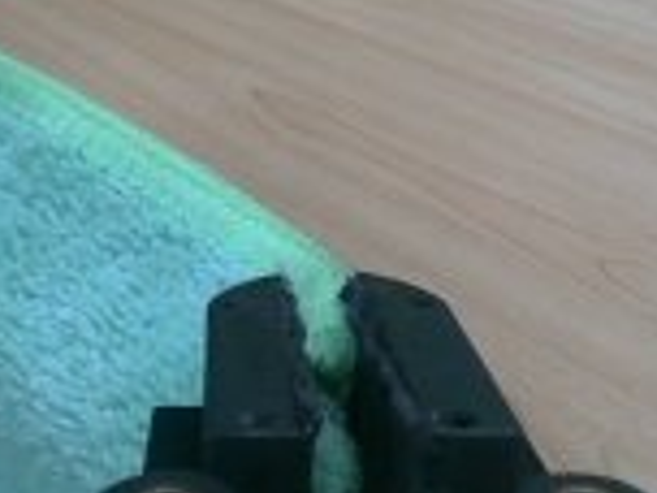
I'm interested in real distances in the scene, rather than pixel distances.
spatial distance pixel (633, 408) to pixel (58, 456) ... 14.3 cm
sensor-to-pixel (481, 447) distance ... 7.4 cm
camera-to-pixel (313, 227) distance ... 25.9 cm
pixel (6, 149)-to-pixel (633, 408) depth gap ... 7.6 cm
